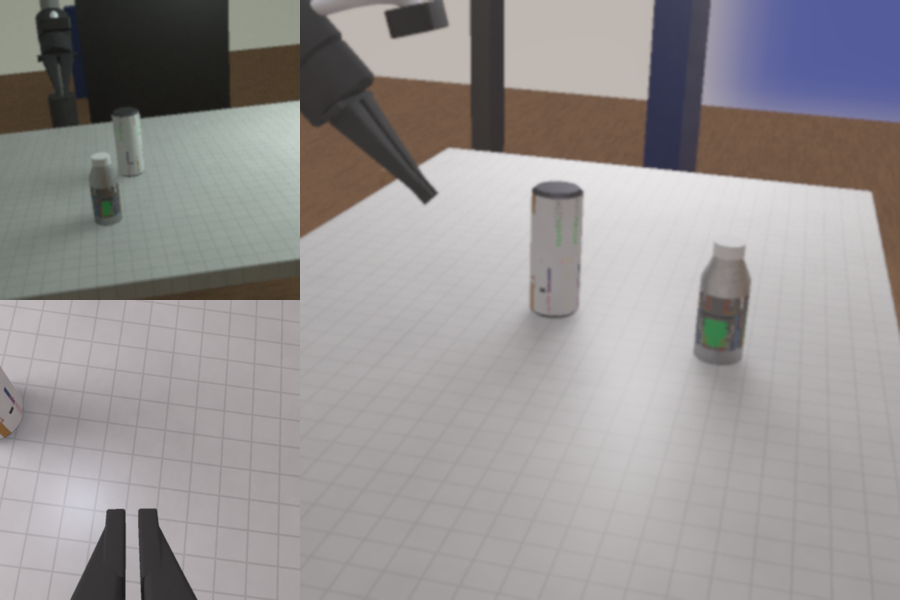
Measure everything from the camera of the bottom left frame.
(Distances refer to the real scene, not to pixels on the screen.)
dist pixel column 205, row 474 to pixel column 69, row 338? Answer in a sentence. Measured in 3D, the distance from pixel column 205, row 474 to pixel column 69, row 338 is 17 cm.
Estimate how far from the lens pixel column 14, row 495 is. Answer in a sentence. The distance from the camera to pixel column 14, row 495 is 28 cm.
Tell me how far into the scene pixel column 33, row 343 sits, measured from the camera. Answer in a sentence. Pixel column 33, row 343 is at a depth of 31 cm.
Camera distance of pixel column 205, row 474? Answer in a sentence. Pixel column 205, row 474 sits 30 cm from the camera.
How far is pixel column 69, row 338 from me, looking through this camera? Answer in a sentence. Along the camera's viewing axis, pixel column 69, row 338 is 31 cm out.
